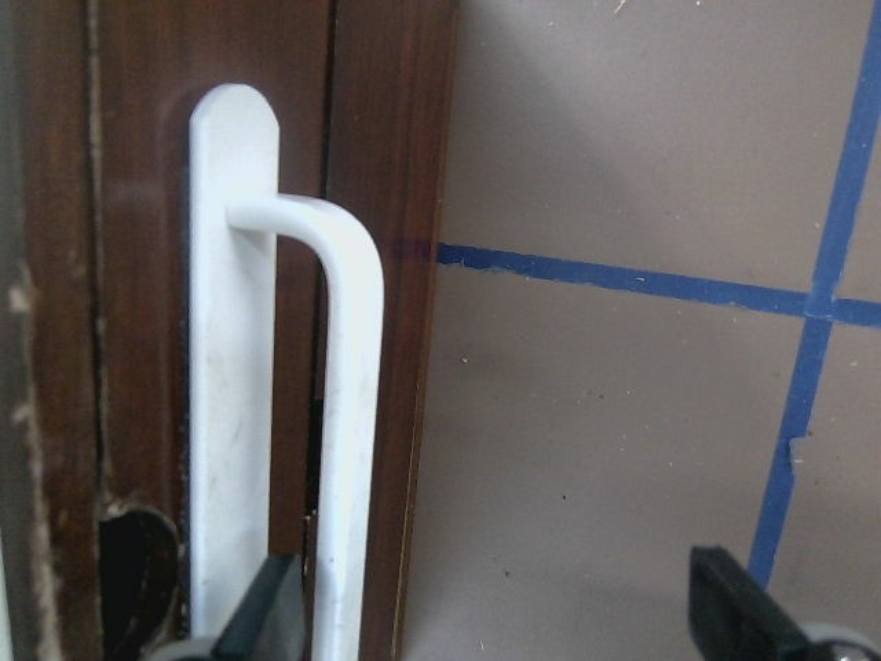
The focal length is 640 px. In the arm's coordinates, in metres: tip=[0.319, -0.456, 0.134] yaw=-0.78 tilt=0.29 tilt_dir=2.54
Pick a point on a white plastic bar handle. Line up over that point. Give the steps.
White plastic bar handle: pixel (240, 212)
Going straight down, the gripper lands at: (558, 413)
Gap right in the picture ≈ -0.043 m
Gap up in the picture ≈ 0.087 m
Picture right, in the arm's axes = (cos(yaw), sin(yaw)) = (cos(-0.78), sin(-0.78)) = (0.711, -0.703)
Picture up, in the arm's axes = (-sin(yaw), cos(yaw)) = (0.703, 0.711)
Move = gap right * picture right + gap up * picture up = -0.043 * (0.711, -0.703) + 0.087 * (0.703, 0.711) = (0.031, 0.092) m
New position = tip + move = (0.319, -0.456) + (0.031, 0.092) = (0.350, -0.364) m
Length of the move = sqrt(0.031^2 + 0.092^2) = 0.097 m
Lined up to begin with (within 0.02 m)? 0.097 >= 0.02, so no
